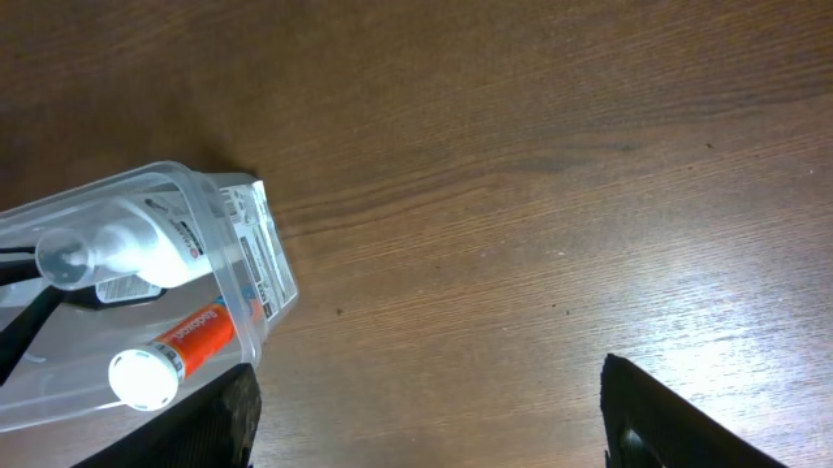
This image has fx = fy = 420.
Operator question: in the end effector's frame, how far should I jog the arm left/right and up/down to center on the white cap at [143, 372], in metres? Left by 0.129 m, down by 0.073 m.
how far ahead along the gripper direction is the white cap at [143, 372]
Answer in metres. ~0.082 m.
